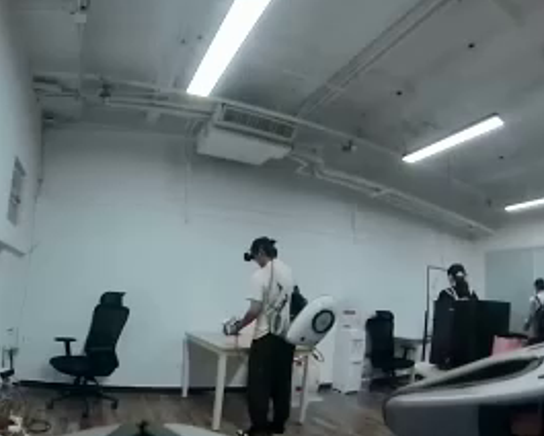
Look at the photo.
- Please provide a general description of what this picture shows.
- The picture shows a room with pale walls, exposed ceiling pipes and strip lights, in which a person wearing a dark cap, a light top and dark trousers stands at a table, with office chairs and other people also in view.
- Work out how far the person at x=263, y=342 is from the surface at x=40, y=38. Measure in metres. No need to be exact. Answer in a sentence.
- In the real scene, the person at x=263, y=342 and the surface at x=40, y=38 are separated by 3.1 metres, point to point.
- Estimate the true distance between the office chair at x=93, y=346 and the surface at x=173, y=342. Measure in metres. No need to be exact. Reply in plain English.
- Straight-line distance, the office chair at x=93, y=346 to the surface at x=173, y=342: 1.0 metres.
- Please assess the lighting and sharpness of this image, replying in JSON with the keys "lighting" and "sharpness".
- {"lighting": "indoor, from overhead strip lights", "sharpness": "somewhat soft, with limited fine detail"}
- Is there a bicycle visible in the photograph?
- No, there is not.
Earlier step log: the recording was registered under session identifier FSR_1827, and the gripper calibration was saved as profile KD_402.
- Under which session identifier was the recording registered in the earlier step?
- The recording was registered under session identifier FSR_1827.
